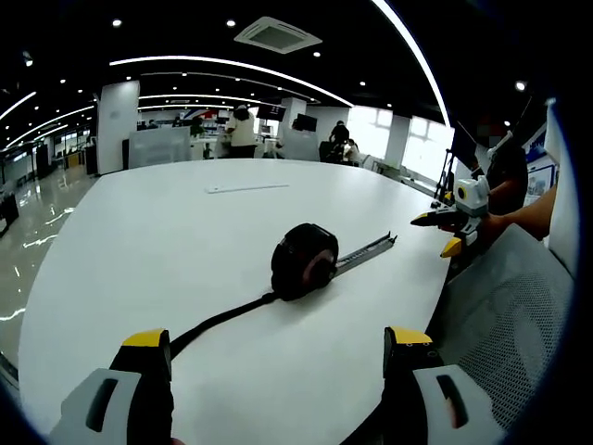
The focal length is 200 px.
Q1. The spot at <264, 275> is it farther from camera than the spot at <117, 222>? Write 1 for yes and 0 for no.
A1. 0

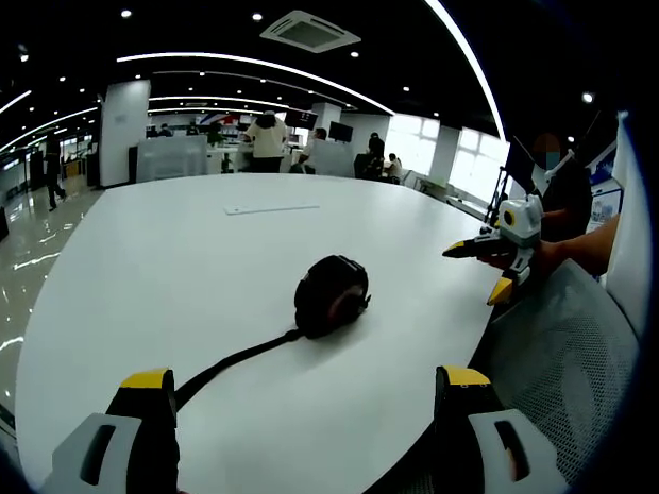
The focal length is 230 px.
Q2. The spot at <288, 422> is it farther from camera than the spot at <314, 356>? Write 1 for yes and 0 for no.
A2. 0

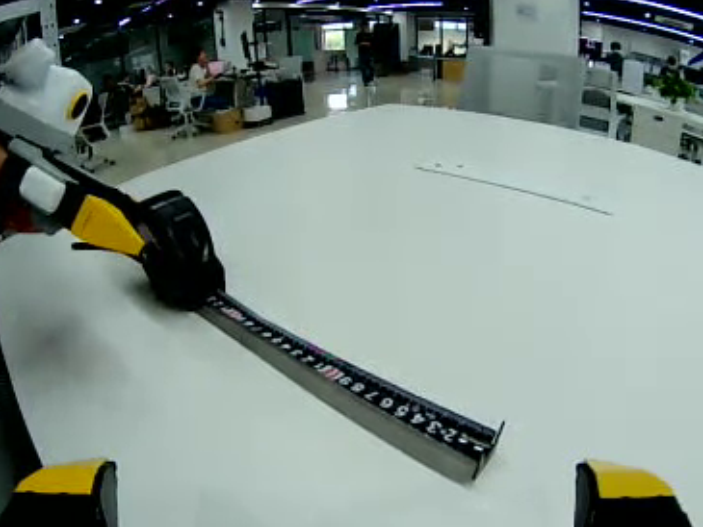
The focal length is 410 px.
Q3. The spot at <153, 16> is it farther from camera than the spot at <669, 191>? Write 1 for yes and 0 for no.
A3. 1

